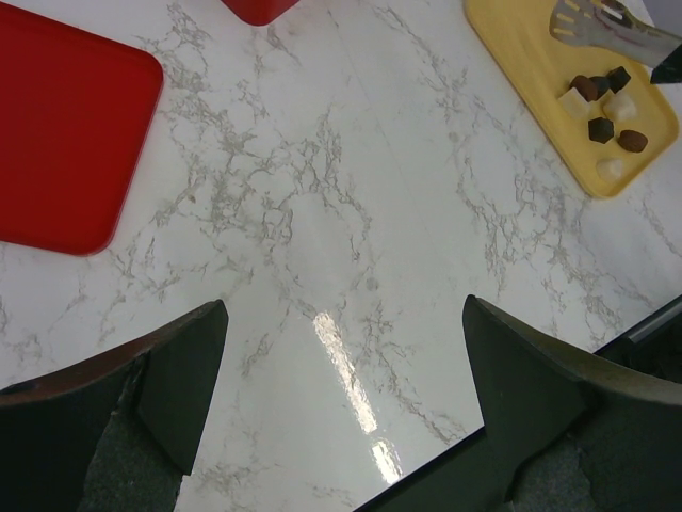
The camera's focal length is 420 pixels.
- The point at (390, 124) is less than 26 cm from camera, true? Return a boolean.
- False
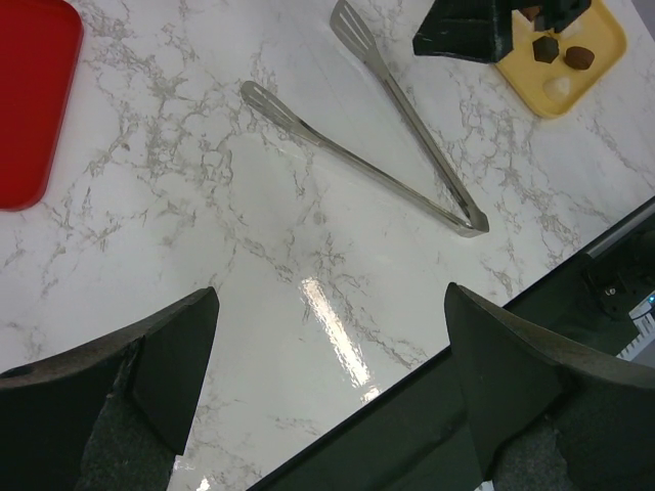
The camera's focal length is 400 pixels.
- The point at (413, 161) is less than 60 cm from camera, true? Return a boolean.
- True
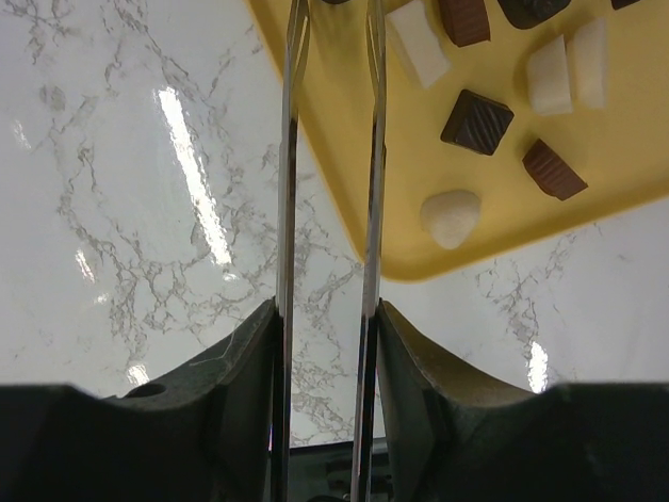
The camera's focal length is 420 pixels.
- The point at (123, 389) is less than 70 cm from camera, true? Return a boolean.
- True
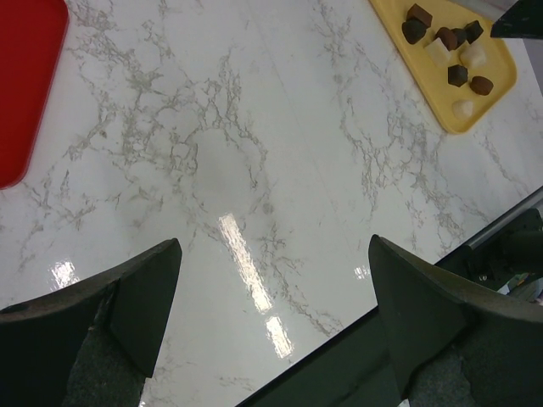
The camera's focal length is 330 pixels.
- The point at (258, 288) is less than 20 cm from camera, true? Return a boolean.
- False
